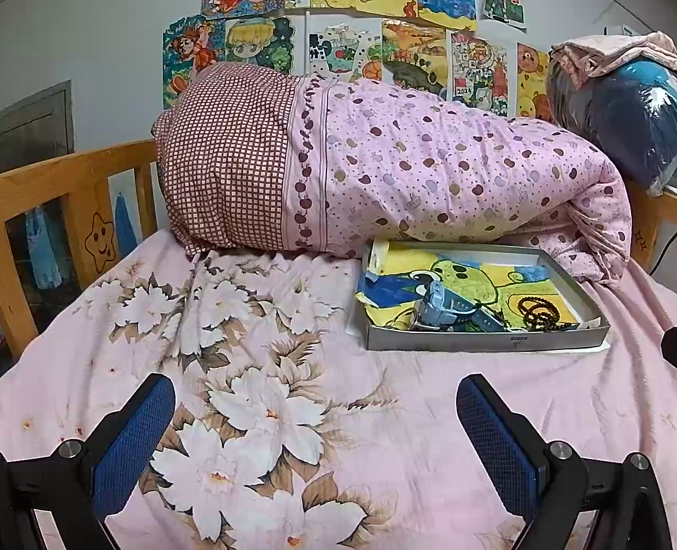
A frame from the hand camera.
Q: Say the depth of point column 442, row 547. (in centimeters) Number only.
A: 16.1
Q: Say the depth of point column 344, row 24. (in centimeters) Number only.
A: 96.7
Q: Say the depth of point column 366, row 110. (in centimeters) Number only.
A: 55.8
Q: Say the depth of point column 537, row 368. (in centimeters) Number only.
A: 33.3
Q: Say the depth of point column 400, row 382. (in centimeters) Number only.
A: 32.2
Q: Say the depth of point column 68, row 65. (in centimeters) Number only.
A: 85.6
